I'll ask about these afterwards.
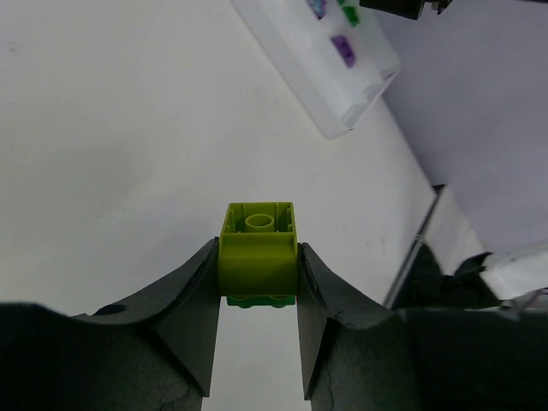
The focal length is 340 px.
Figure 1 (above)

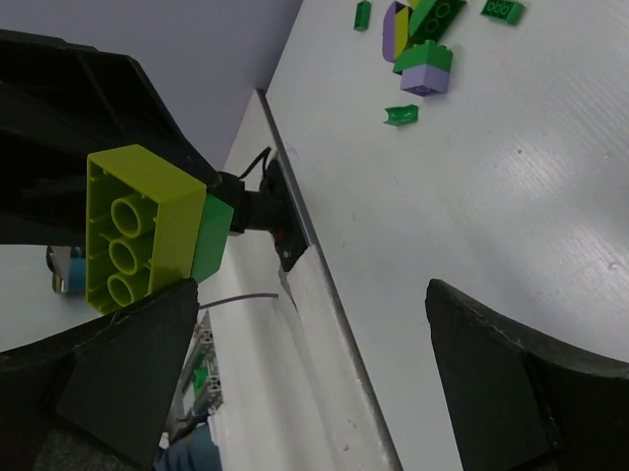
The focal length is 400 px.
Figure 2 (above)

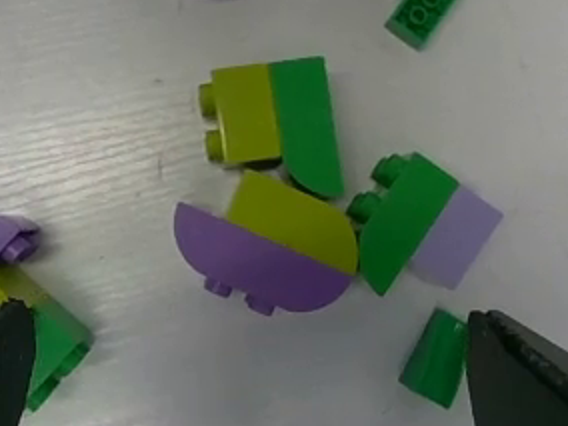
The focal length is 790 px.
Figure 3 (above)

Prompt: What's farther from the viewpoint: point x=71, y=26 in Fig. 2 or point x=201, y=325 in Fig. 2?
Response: point x=201, y=325 in Fig. 2

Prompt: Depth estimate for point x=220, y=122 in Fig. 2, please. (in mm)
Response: 851 mm

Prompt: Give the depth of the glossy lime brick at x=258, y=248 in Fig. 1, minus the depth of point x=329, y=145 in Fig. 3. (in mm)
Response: -129 mm

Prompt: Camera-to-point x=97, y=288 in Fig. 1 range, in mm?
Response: 311 mm

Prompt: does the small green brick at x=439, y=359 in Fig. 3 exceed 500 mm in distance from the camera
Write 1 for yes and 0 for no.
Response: 0

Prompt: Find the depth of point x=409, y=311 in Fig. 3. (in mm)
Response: 296 mm

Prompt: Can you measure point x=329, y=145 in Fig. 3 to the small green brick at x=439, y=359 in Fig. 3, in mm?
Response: 89 mm

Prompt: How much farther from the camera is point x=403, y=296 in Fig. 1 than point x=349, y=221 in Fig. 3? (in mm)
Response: 323 mm

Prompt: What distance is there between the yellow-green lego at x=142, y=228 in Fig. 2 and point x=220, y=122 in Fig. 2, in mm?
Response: 780 mm

